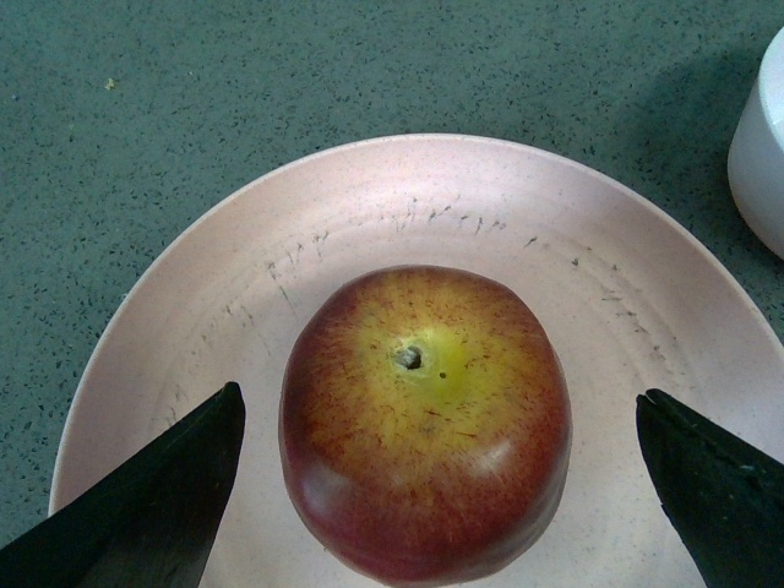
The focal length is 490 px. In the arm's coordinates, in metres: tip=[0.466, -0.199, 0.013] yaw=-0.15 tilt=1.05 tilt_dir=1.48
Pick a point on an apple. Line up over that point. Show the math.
Apple: pixel (425, 422)
Spot straight below the gripper: (433, 404)
Gap right in the image ≈ -0.001 m
Gap up in the image ≈ -0.004 m
Image right, in the arm's axes = (cos(yaw), sin(yaw)) = (cos(-0.15), sin(-0.15)) = (0.989, -0.149)
Image up, in the arm's axes = (-sin(yaw), cos(yaw)) = (0.149, 0.989)
Move = gap right * image right + gap up * image up = -0.001 * (0.989, -0.149) + (-0.004) * (0.149, 0.989) = (-0.002, -0.004) m
Goal = tip + move = (0.466, -0.199) + (-0.002, -0.004) = (0.464, -0.203) m
Distance to move = sqrt((-0.002)^2 + (-0.004)^2) = 0.004 m
Lined up already (within 0.02 m)? 0.004 < 0.02, so yes
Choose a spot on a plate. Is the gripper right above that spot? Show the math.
Plate: pixel (641, 311)
Spot straight below the gripper: (433, 404)
Gap right in the image ≈ 0.076 m
Gap up in the image ≈ 0.053 m
Image right, in the arm's axes = (cos(yaw), sin(yaw)) = (cos(-0.15), sin(-0.15)) = (0.989, -0.149)
Image up, in the arm's axes = (-sin(yaw), cos(yaw)) = (0.149, 0.989)
Move = gap right * image right + gap up * image up = 0.076 * (0.989, -0.149) + 0.053 * (0.149, 0.989) = (0.083, 0.041) m
Goal = tip + move = (0.466, -0.199) + (0.083, 0.041) = (0.549, -0.158) m
Distance to move = sqrt(0.083^2 + 0.041^2) = 0.093 m
Lined up (within 0.02 m)? 0.093 >= 0.02, so no
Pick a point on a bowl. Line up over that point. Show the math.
Bowl: pixel (755, 162)
Spot straight below the gripper: (433, 404)
Gap right in the image ≈ 0.115 m
Gap up in the image ≈ 0.096 m
Image right, in the arm's axes = (cos(yaw), sin(yaw)) = (cos(-0.15), sin(-0.15)) = (0.989, -0.149)
Image up, in the arm's axes = (-sin(yaw), cos(yaw)) = (0.149, 0.989)
Move = gap right * image right + gap up * image up = 0.115 * (0.989, -0.149) + 0.096 * (0.149, 0.989) = (0.128, 0.078) m
Goal = tip + move = (0.466, -0.199) + (0.128, 0.078) = (0.594, -0.121) m
Distance to move = sqrt(0.128^2 + 0.078^2) = 0.150 m
Lined up already (within 0.02 m)? 0.150 >= 0.02, so no
